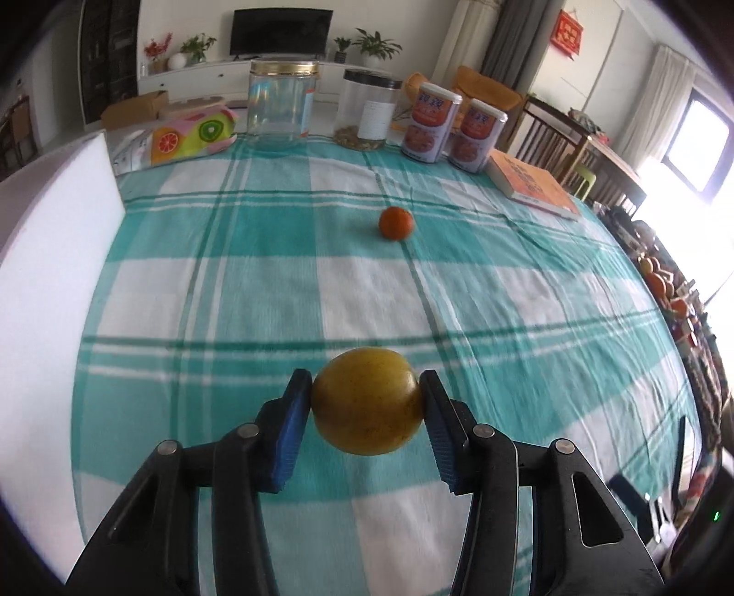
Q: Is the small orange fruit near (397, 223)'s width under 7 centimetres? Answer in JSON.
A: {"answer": true}
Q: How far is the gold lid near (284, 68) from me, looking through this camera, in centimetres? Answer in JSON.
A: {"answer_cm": 24.1}
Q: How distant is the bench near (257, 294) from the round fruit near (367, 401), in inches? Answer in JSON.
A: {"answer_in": 5.0}
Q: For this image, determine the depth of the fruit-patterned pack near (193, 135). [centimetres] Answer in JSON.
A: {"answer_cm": 26.3}
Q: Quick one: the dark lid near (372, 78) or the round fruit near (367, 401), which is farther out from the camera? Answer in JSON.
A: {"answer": "dark lid"}
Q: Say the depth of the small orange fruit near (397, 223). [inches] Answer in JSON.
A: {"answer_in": 9.4}
